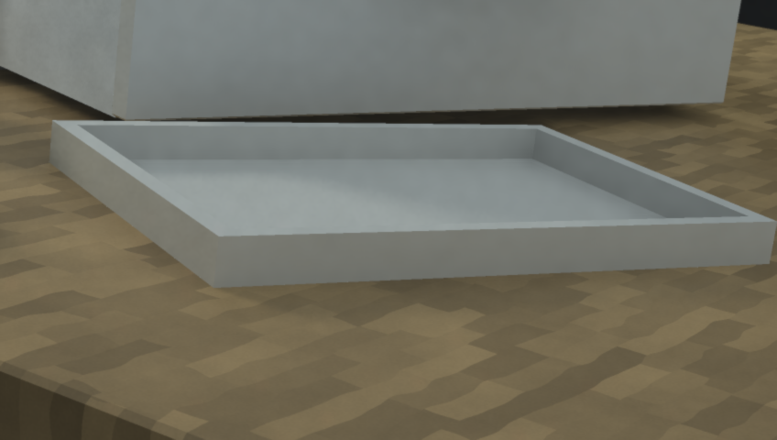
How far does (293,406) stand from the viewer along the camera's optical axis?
1.506 ft

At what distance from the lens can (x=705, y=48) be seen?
0.956m

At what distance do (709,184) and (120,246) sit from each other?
32.6cm

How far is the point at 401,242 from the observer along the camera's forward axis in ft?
1.915

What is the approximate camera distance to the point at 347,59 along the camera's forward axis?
80.1 centimetres

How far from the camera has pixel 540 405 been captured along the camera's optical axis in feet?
1.585

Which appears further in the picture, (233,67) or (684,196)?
(233,67)

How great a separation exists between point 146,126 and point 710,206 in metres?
0.230

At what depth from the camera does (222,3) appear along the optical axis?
29.52 inches

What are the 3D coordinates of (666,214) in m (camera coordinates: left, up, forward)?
(-0.115, 0.002, 0.713)

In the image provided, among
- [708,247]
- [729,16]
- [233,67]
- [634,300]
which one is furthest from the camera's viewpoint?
[729,16]

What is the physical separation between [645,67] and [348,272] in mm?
398

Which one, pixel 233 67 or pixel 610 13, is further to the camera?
pixel 610 13

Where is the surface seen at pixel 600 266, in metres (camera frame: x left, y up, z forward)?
(-0.078, -0.017, 0.630)

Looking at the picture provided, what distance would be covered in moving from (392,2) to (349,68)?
1.49 inches

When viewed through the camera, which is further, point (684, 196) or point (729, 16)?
point (729, 16)

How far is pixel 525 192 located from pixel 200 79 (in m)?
0.152

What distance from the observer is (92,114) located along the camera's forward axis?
0.788 meters

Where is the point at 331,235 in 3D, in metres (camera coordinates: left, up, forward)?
(0.019, -0.005, 0.569)

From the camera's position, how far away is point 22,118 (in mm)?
760

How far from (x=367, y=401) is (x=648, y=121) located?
1.678 ft

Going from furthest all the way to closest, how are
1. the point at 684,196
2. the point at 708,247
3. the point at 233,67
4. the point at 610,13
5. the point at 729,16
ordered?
the point at 729,16
the point at 610,13
the point at 233,67
the point at 684,196
the point at 708,247

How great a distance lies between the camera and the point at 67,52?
2.546ft
